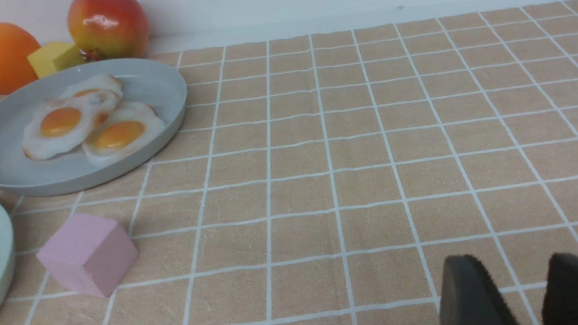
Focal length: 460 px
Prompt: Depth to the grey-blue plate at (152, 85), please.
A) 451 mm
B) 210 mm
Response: A

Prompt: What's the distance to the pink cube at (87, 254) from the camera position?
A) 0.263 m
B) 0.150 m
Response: A

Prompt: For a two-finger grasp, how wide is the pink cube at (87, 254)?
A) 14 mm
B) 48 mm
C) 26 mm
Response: B

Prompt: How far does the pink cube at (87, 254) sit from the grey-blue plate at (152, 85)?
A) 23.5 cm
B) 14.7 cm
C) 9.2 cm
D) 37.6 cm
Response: A

